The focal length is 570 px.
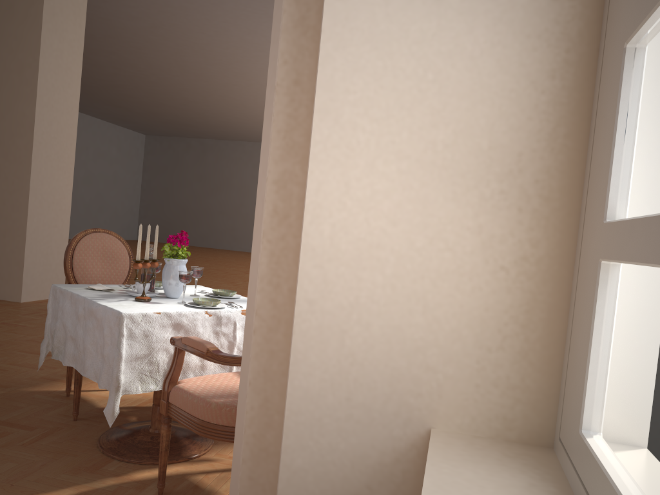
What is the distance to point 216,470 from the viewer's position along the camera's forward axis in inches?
94.1

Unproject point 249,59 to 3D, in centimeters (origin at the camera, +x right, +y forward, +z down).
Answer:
(-146, 1036, -353)

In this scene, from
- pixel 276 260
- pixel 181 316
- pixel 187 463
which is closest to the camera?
pixel 276 260

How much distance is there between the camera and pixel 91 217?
19076 millimetres

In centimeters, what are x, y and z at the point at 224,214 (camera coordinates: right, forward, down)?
(-388, 2105, -145)

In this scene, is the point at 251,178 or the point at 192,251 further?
the point at 251,178

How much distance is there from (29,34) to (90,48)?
5.23 metres

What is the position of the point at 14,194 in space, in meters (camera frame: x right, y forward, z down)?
(-3.26, 5.90, -0.61)

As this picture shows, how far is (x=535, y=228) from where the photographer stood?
0.71 meters

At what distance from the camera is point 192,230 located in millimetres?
21341

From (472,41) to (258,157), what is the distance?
2044 cm

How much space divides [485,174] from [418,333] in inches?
8.7

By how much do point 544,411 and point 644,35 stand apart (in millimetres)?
438

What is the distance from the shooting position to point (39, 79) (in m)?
5.84

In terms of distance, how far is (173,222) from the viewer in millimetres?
21506

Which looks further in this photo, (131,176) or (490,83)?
(131,176)

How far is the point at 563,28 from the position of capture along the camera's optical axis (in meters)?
0.70

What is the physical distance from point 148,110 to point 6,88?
36.1ft

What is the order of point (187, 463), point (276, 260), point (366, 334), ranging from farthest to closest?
1. point (187, 463)
2. point (276, 260)
3. point (366, 334)

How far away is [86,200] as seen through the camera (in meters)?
18.7

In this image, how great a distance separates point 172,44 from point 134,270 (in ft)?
13.2

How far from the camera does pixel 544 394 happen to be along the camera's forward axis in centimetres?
71

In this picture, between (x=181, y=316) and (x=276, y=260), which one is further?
(x=181, y=316)
